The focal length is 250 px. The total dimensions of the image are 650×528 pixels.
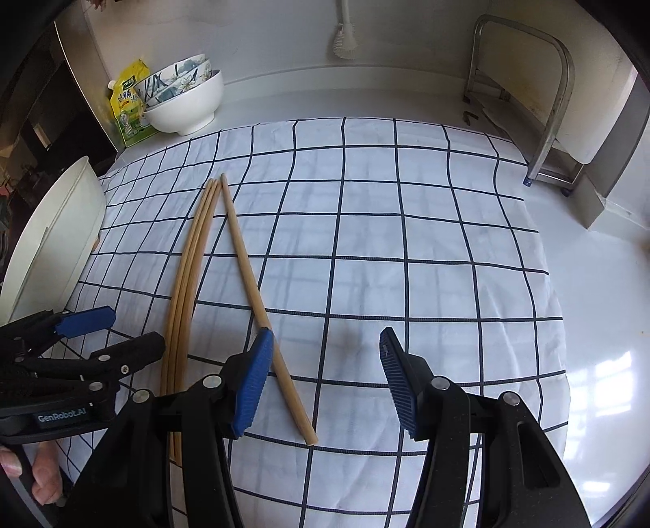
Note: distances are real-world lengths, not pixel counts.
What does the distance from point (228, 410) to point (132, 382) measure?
14.0cm

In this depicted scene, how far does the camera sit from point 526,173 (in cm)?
16.0

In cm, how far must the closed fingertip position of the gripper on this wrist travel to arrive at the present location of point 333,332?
1.5

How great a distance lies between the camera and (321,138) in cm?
20.8

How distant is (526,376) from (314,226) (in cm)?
18.1

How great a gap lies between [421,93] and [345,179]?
0.263 metres

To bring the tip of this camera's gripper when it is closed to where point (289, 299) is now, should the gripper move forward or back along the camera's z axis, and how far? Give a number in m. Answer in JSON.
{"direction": "forward", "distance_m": 0.026}

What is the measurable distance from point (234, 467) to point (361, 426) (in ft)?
0.262

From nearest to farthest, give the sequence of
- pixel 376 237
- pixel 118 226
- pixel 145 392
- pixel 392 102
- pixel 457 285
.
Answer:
pixel 145 392, pixel 457 285, pixel 376 237, pixel 118 226, pixel 392 102

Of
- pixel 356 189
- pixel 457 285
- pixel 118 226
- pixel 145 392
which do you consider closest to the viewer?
pixel 145 392

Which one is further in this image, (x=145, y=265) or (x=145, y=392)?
(x=145, y=265)

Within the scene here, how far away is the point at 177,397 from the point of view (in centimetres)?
7.0

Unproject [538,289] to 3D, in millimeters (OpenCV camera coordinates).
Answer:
(156, 9, 134)

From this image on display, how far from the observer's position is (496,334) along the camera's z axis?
12.7cm

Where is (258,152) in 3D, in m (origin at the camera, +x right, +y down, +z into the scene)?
(-0.068, -0.126, 0.224)

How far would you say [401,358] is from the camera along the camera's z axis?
0.093 m

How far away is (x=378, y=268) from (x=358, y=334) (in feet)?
0.148

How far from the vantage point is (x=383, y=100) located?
285 mm

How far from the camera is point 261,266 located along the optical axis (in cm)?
16.9

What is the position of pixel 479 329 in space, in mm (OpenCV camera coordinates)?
(94, 32, 130)

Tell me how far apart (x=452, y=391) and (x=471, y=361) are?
0.069 metres

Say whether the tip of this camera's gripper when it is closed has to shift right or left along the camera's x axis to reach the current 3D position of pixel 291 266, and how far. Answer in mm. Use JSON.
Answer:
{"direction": "left", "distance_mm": 24}

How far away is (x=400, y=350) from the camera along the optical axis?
98mm

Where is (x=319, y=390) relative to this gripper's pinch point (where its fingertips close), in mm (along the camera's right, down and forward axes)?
(-5, 26, -1)

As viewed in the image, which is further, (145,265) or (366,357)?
(145,265)

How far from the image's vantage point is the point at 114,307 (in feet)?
0.544

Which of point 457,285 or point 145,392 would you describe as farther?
point 457,285
